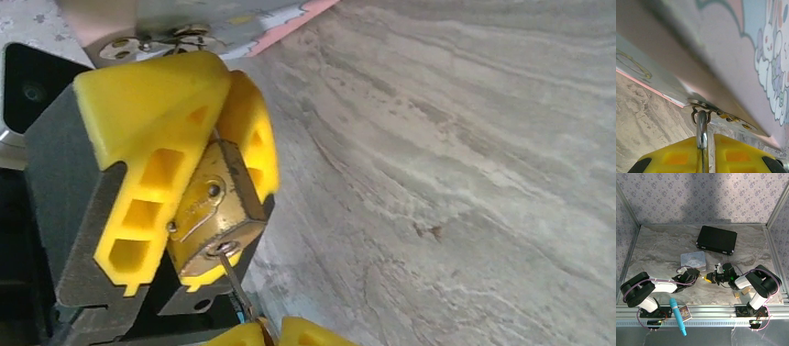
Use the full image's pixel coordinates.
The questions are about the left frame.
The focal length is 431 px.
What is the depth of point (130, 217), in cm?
10.6
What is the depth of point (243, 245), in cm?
11.8
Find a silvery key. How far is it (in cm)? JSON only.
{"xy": [233, 277], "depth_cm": 11.8}
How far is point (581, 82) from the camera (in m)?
0.071
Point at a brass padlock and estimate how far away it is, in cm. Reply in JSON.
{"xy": [222, 207], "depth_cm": 10.7}
